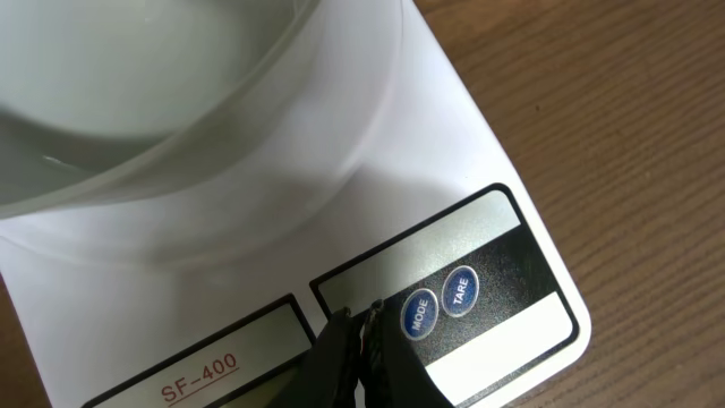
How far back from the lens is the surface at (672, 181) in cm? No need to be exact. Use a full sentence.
The surface at (672, 181) appears at a camera distance of 14 cm.
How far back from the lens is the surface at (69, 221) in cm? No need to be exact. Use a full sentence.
The surface at (69, 221) appears at a camera distance of 9 cm.
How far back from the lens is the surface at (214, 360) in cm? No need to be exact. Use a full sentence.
The surface at (214, 360) appears at a camera distance of 11 cm.
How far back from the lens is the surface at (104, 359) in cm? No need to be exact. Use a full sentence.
The surface at (104, 359) appears at a camera distance of 10 cm.
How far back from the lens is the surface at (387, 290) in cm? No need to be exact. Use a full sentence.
The surface at (387, 290) appears at a camera distance of 11 cm.
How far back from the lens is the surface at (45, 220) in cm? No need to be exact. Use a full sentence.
The surface at (45, 220) appears at a camera distance of 10 cm.
